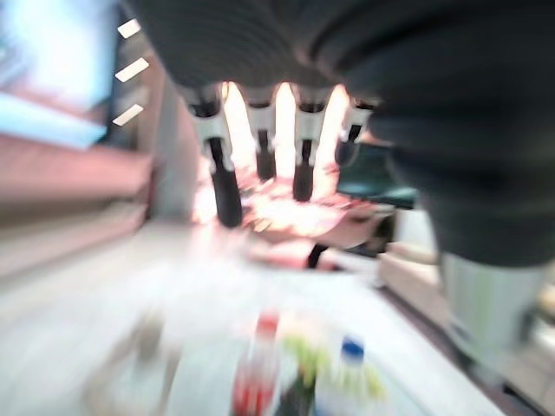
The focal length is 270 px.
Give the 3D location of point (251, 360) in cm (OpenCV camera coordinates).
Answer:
(-4.3, 17.7, 35.5)

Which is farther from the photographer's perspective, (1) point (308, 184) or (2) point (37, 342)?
(2) point (37, 342)

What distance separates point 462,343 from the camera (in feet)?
0.358

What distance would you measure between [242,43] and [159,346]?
16.45 inches

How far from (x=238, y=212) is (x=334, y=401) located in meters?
0.322

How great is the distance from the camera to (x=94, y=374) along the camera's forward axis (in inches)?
13.27

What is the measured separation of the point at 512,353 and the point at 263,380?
0.317m

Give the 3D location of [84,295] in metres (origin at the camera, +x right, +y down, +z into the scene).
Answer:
(-1.061, 0.369, 1.439)

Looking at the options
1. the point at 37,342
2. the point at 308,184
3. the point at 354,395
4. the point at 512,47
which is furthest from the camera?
the point at 37,342

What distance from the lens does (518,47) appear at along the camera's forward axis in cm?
3.3

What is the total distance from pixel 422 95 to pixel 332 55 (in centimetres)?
1.8

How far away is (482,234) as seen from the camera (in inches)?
2.14

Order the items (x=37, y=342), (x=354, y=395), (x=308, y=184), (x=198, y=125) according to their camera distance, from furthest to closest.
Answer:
(x=37, y=342), (x=354, y=395), (x=308, y=184), (x=198, y=125)

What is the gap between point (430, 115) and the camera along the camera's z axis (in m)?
0.044

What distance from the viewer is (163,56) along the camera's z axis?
0.061 m

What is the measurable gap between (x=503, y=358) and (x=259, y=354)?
0.996 feet

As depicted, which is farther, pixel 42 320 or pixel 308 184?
pixel 42 320

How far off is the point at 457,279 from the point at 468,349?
0.224ft

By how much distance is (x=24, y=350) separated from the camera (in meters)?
0.943

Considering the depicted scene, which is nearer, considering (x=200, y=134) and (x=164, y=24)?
(x=164, y=24)

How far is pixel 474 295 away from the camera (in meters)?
0.086

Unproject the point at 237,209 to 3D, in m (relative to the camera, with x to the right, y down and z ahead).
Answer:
(-0.022, -0.008, 0.127)

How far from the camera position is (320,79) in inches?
3.17
